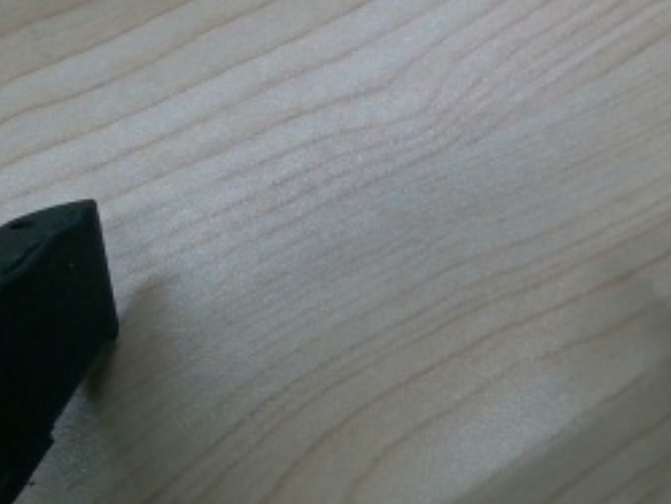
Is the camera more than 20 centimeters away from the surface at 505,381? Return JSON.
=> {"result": false}
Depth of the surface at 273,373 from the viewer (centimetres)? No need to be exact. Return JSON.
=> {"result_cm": 9}
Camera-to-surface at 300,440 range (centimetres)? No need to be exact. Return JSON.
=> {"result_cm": 9}
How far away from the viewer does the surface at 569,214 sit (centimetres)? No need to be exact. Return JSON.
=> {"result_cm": 10}
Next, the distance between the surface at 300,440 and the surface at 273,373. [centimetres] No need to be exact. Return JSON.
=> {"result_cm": 1}
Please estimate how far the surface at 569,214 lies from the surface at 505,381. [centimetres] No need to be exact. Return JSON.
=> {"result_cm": 3}
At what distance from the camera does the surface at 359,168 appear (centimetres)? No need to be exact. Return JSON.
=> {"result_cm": 10}
